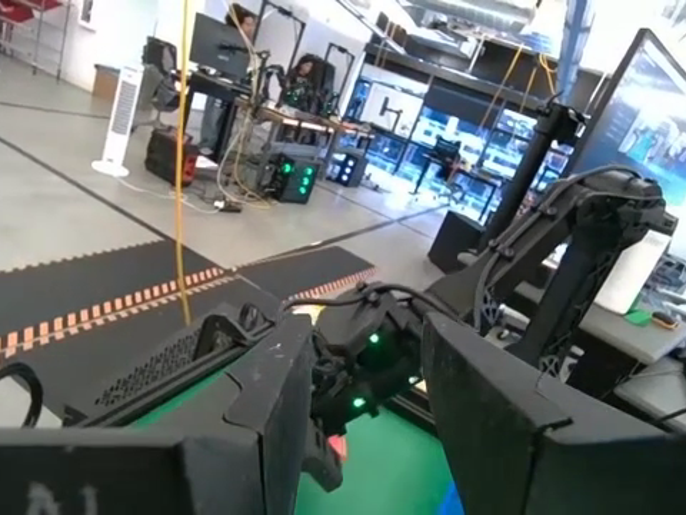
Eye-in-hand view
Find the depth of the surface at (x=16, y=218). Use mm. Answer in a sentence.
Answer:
Along the camera's viewing axis, the surface at (x=16, y=218) is 2463 millimeters out.
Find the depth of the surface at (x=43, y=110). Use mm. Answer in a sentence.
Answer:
Along the camera's viewing axis, the surface at (x=43, y=110) is 4525 millimeters out.
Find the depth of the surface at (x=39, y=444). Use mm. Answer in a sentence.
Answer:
Along the camera's viewing axis, the surface at (x=39, y=444) is 34 millimeters out.
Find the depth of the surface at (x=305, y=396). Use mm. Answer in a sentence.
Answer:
Along the camera's viewing axis, the surface at (x=305, y=396) is 91 millimeters out.
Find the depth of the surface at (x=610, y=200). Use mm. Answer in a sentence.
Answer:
Along the camera's viewing axis, the surface at (x=610, y=200) is 485 millimeters out.
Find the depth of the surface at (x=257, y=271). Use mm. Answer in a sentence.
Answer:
Along the camera's viewing axis, the surface at (x=257, y=271) is 2966 millimeters out.
